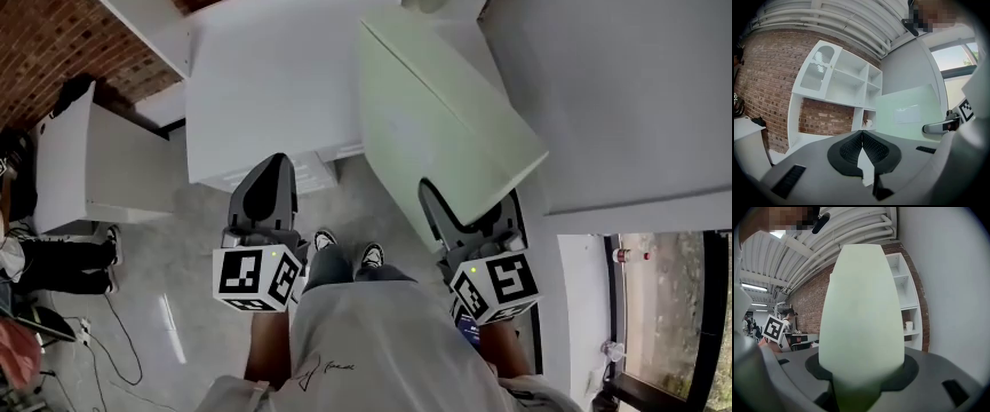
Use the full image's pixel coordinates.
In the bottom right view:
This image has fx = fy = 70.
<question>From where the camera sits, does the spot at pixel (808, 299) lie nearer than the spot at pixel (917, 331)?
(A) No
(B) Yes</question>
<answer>A</answer>
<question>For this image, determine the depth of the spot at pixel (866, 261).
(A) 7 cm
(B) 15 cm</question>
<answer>A</answer>
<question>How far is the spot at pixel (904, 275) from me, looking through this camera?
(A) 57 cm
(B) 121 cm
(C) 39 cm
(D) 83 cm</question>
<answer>A</answer>
